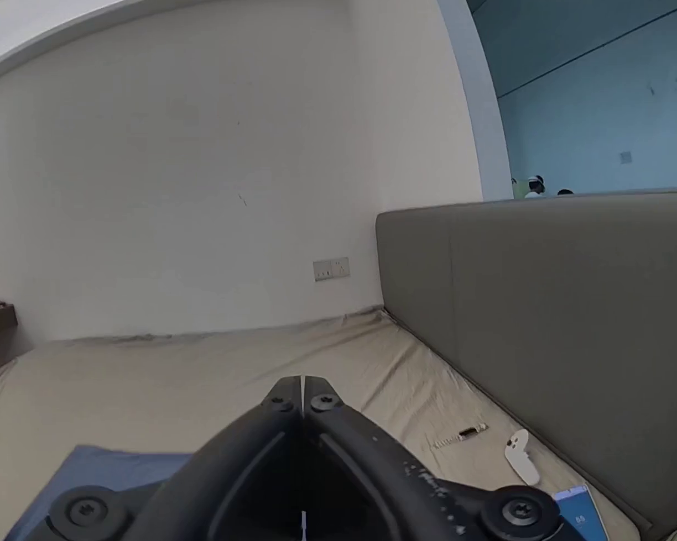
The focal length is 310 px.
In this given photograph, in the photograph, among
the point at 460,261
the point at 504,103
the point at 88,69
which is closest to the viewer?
the point at 460,261

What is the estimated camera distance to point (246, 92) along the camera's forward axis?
136.6 cm

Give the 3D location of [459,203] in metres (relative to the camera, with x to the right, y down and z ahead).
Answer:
(0.360, -0.192, 0.870)

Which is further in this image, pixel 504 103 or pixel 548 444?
pixel 504 103

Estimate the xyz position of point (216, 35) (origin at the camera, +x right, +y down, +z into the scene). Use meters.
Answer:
(-0.637, -1.270, 1.283)

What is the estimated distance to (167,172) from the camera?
134.8 centimetres

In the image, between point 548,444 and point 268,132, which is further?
point 268,132

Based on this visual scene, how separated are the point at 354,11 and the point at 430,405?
5.963ft

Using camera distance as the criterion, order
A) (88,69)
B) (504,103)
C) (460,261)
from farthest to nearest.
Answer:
(504,103)
(88,69)
(460,261)

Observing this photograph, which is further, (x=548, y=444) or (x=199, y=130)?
(x=199, y=130)

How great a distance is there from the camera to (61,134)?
118.0 cm

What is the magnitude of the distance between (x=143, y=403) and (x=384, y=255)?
1.16m

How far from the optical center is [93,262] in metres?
1.33

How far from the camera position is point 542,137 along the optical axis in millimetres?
4548

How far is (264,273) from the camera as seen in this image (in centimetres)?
150.8

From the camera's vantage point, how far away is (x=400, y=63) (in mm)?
1005

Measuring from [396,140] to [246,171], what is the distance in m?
0.72

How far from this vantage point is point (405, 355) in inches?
42.56

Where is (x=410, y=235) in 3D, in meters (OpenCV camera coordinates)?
(0.260, -0.123, 1.114)

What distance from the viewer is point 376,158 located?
1503mm

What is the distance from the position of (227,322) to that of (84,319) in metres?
0.86

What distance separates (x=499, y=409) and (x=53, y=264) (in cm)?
211.8

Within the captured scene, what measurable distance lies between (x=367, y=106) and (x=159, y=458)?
1.67 m
